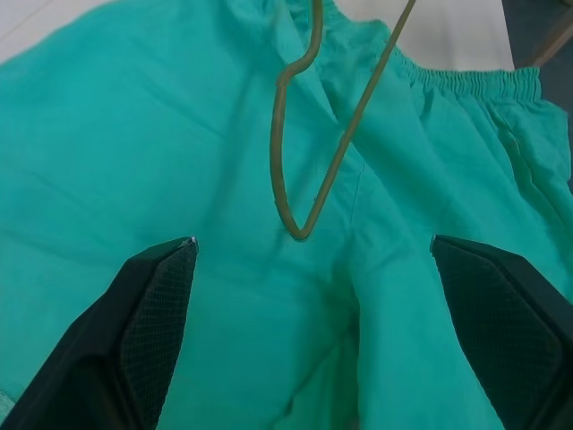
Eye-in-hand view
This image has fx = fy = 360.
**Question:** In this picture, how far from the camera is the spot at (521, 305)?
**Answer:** Around 0.07 meters

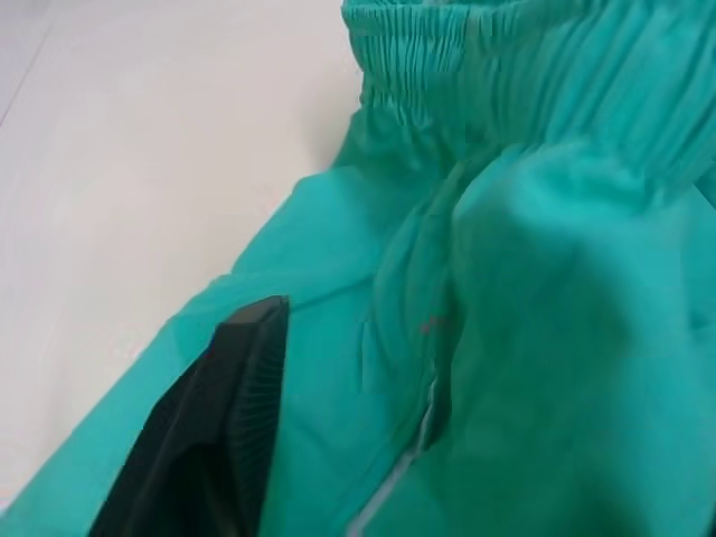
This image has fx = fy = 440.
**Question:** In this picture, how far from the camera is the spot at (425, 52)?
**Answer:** Around 0.13 meters

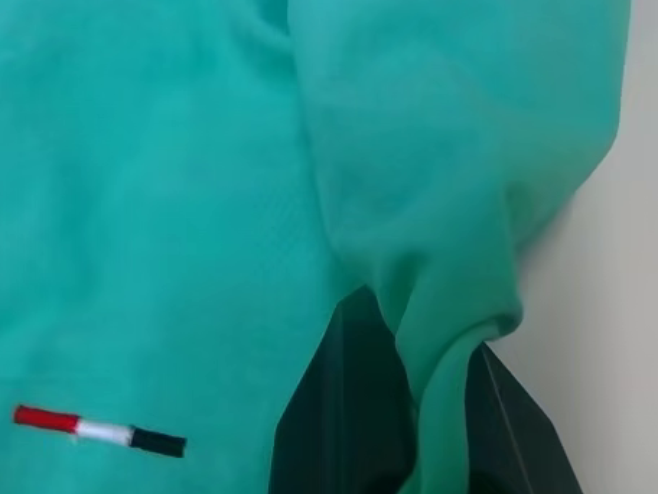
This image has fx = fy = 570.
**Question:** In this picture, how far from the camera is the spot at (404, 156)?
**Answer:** Around 0.08 meters

